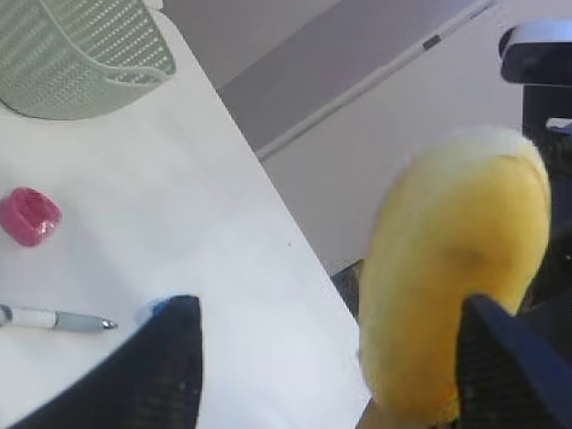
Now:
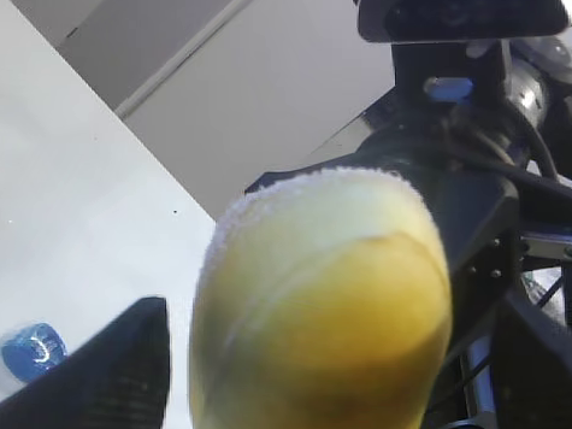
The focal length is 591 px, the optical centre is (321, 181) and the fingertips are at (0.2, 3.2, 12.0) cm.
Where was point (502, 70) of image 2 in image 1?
out of view
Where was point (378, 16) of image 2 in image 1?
[518, 63]
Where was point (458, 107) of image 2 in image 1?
[571, 138]
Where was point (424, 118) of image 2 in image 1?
[542, 141]
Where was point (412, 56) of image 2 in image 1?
[540, 95]
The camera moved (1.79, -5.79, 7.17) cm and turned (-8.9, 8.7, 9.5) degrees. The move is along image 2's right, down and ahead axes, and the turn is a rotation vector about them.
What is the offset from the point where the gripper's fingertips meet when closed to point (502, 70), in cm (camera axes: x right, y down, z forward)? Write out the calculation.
In image 1: out of view, so can't triangulate
Estimated depth ~ 22.8 cm
Right of the camera = (x - centre x) * depth / focal length = (502 - 321) * 22.8 / 591 = 7.0 cm
Down from the camera = (y - centre y) * depth / focal length = (70 - 181) * 22.8 / 591 = -4.3 cm
Offset = (right, down, depth) - fingertips = (7.0, -4.3, 22.8) - (0.2, 3.2, 12.0) = (6.8, -7.5, 10.8) cm
If I closed now, would that point be between the fingertips? no
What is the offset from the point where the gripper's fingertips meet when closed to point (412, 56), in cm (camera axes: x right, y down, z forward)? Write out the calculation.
In image 1: (540, 95)
Lens distortion: small
Corrected for the turn = (540, 95) rotated by (8.9, -8.7, -9.5) degrees = (425, -24)
Disparity in y = -24 - 56 = -80 px
Pixels from centre = -24 - 181 = -205 px
Depth = (focal length * move down - pixels from centre * move ahead) / disparity = (591 * (-5.79) - (-205) * 7.17) / (-80) = (-3421.89 - (-1469.85)) / (-80) = -1952.04 / (-80) = 24.4 cm
Right of the camera = (x - centre x) * depth / focal length = (412 - 321) * 24.4 / 591 = 3.8 cm
Down from the camera = (y - centre y) * depth / focal length = (56 - 181) * 24.4 / 591 = -5.2 cm
Offset = (right, down, depth) - fingertips = (3.8, -5.2, 24.4) - (0.2, 3.2, 12.0) = (3.6, -8.4, 12.4) cm
If I closed now, would that point be between the fingertips? no
